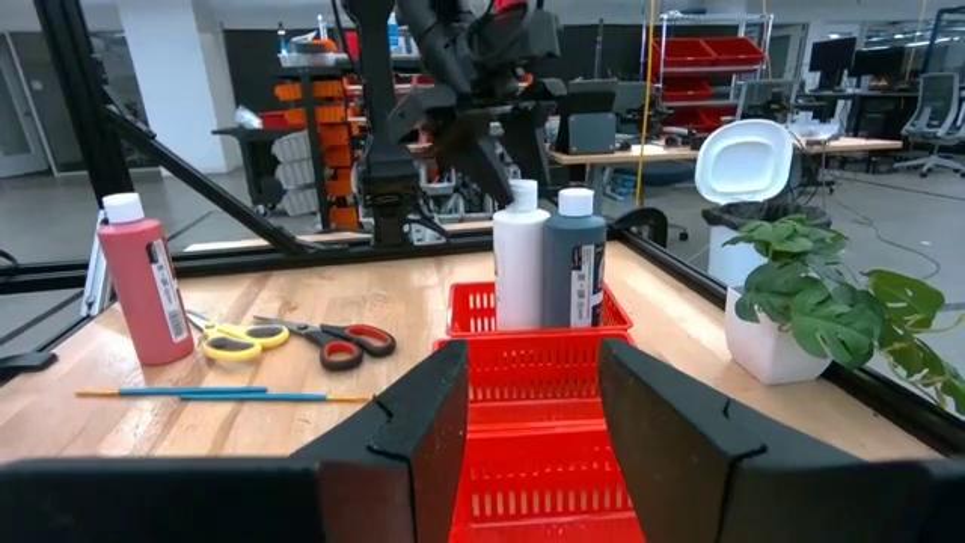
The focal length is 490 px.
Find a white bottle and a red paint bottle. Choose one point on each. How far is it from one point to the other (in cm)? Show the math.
White bottle: pixel (517, 220), depth ≈ 38.5 cm
Red paint bottle: pixel (131, 234), depth ≈ 43.0 cm
Difference in the image plane ≈ 34.2 cm
Depth difference = 43.0 - 38.5 = 4.5 cm
Distance = √(difference in the image plane² + depth difference²) = √(34.2² + 4.5²) = 34.5 cm
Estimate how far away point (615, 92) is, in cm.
219.1
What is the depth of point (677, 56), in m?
4.086
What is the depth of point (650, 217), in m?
0.793
